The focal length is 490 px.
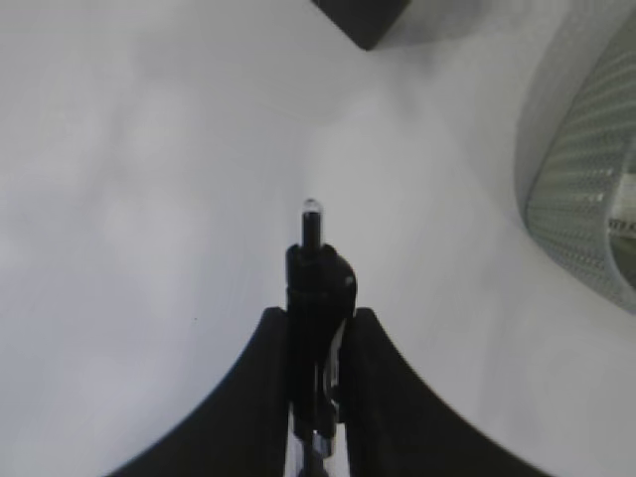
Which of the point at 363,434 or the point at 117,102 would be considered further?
the point at 117,102

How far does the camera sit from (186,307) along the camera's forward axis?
11.25 inches

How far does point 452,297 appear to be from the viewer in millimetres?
302

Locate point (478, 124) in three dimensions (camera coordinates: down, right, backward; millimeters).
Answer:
(-58, 97, -300)

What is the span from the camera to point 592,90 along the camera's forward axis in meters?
0.280

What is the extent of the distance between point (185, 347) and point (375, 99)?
0.185 m

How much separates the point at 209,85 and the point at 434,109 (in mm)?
135

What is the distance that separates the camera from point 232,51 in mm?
283

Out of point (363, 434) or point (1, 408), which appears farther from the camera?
point (1, 408)

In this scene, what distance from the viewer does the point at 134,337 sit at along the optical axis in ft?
0.930

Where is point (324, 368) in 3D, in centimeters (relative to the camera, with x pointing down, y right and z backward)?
(3.4, 0.1, -11.2)

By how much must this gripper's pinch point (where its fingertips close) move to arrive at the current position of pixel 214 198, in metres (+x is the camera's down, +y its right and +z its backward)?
(-0.038, -0.061, -0.164)

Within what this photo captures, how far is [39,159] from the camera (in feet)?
0.903

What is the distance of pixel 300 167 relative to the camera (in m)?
0.290

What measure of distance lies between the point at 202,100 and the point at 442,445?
0.831ft

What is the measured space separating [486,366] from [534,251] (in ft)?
0.253

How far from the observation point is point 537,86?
30.3 cm

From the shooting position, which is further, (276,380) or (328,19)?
(328,19)

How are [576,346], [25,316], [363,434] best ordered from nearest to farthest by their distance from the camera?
[363,434] → [25,316] → [576,346]

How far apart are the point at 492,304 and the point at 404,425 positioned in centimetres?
25.4

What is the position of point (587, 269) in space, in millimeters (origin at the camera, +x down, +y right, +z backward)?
(23, 121, -222)

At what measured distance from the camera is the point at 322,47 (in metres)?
0.288

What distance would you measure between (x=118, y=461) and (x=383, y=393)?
0.869 feet

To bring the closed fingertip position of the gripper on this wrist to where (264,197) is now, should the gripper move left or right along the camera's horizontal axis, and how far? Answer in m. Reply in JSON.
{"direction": "left", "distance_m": 0.031}

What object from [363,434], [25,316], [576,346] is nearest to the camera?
[363,434]

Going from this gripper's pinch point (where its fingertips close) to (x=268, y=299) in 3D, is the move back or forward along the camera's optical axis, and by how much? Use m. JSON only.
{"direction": "forward", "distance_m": 0.170}

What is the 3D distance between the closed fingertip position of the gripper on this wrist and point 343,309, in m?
0.015
